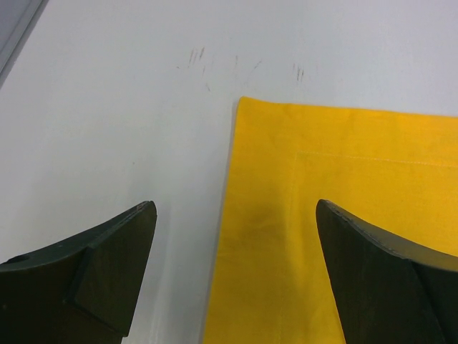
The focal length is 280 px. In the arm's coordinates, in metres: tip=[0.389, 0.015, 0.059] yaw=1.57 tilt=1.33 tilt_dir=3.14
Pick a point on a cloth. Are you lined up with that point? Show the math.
Cloth: at (385, 165)
Going straight down, the gripper lands at: (235, 229)
Offset right in the image ≈ 0.109 m
Offset up in the image ≈ 0.047 m
Image right, in the arm's axes = (cos(yaw), sin(yaw)) = (cos(1.57), sin(1.57)) = (0.001, 1.000)
Image up, in the arm's axes = (-sin(yaw), cos(yaw)) = (-1.000, 0.001)
Move = offset right * image right + offset up * image up = 0.109 * (0.001, 1.000) + 0.047 * (-1.000, 0.001) = (-0.047, 0.109) m
New position = tip + move = (0.389, 0.015) + (-0.047, 0.109) = (0.342, 0.124) m
Distance to move = sqrt((-0.047)^2 + 0.109^2) = 0.119 m
Lined up (within 0.02 m)? 0.119 >= 0.02, so no
